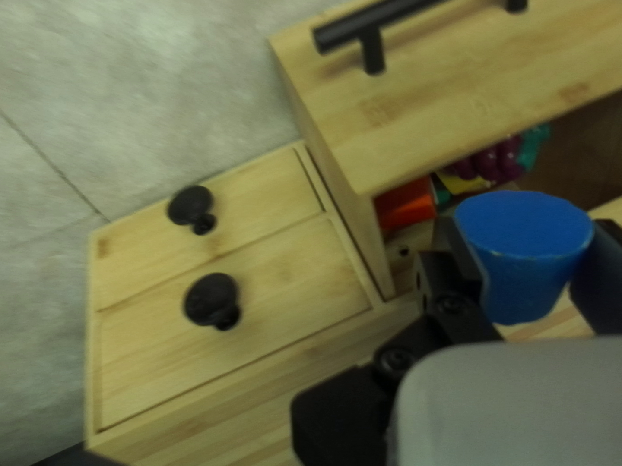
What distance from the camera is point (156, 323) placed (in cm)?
27.1

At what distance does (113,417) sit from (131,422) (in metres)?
0.012

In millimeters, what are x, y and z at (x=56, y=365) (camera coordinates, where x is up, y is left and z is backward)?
(-126, 242, -448)

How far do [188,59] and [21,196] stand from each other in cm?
14.4

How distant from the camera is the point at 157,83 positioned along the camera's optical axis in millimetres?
284

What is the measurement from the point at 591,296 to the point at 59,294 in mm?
380

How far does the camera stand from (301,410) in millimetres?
96

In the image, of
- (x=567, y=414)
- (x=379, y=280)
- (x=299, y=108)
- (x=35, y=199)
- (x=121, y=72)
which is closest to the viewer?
(x=567, y=414)

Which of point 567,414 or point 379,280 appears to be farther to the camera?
point 379,280

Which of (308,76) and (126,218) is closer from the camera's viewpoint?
(308,76)

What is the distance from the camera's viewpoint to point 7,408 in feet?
1.547

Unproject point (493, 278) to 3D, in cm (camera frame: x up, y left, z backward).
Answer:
(-1.5, -5.9, -14.8)

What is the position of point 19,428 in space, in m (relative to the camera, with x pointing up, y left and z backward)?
(-0.209, 0.310, -0.503)

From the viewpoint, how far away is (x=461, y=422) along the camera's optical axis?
0.225 ft

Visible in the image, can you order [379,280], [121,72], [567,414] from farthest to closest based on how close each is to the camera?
1. [121,72]
2. [379,280]
3. [567,414]

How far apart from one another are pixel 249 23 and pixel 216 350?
0.620ft

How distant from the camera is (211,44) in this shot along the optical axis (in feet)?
0.909

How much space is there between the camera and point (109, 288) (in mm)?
300

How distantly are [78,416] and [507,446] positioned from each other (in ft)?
1.867

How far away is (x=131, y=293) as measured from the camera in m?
0.292

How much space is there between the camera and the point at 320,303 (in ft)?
0.816

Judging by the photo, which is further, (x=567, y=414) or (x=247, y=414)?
(x=247, y=414)

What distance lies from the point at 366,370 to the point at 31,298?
1.182 feet
